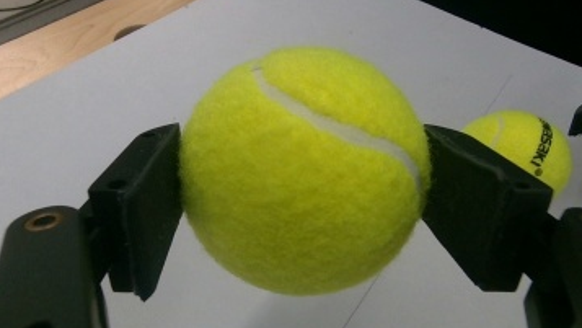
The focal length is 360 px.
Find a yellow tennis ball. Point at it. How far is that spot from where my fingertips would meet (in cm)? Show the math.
Where the fingertips would meet: pixel (292, 164), depth: about 10.8 cm
Yellow tennis ball: pixel (302, 167), depth: about 6.4 cm
Ahead = object depth - fingertip depth = 6.4 - 10.8 = -4.4 cm
Right of the fingertips: about 0.0 cm
Down from the fingertips: about 0.2 cm
Straight-line distance = sqrt(ahead^2 + right^2 + down^2) = sqrt((-4.4)^2 + 0.0^2 + 0.2^2) = 4.4 cm
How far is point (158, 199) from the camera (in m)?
0.08
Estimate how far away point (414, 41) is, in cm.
35.9
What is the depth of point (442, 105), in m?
0.31
